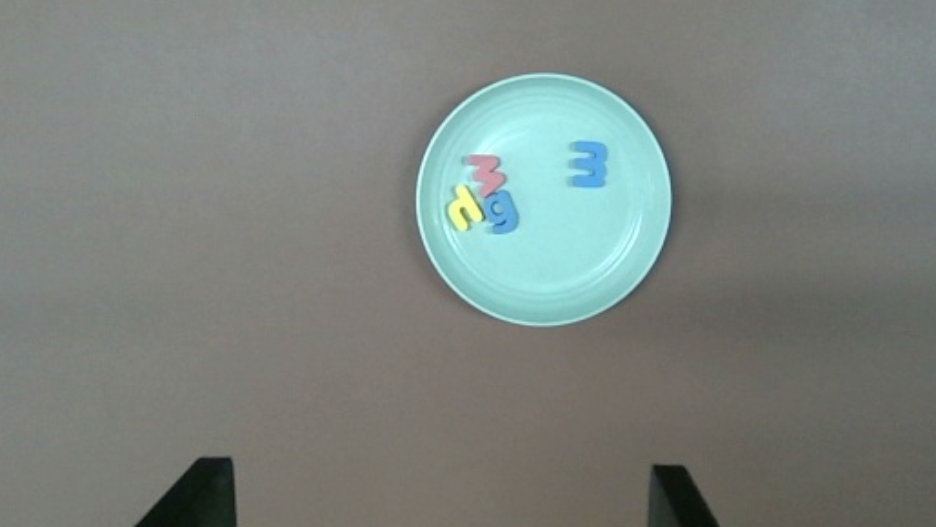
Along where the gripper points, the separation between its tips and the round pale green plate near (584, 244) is 41.7cm.
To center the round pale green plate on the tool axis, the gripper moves 8.9cm to the right and 1.6cm up.
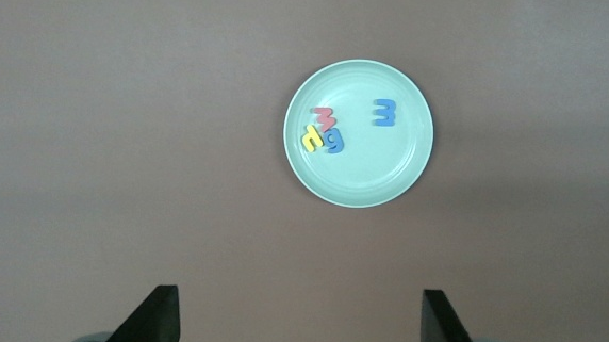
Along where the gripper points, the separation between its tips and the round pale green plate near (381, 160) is 41.7cm.
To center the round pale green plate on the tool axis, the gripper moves 8.6cm to the right and 1.6cm up.
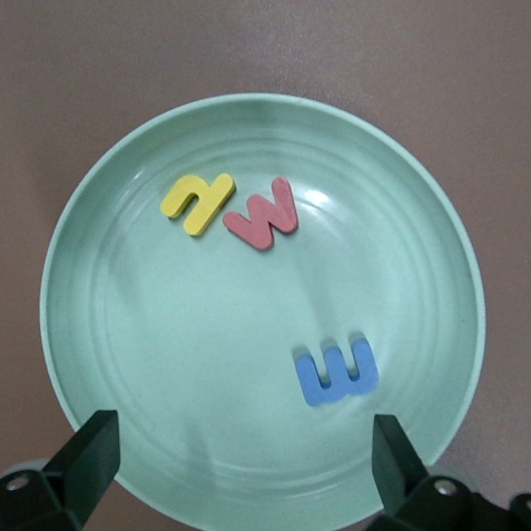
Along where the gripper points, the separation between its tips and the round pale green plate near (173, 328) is 5.6cm.
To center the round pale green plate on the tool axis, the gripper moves 4.1cm to the left and 2.9cm up.
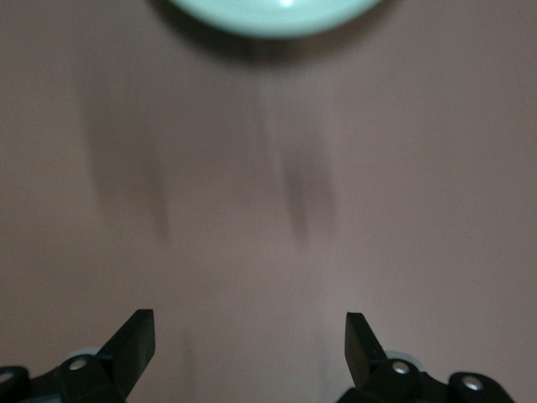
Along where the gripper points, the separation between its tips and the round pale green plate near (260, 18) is 4.7cm.
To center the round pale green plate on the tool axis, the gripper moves 0.4cm to the right and 17.2cm up.
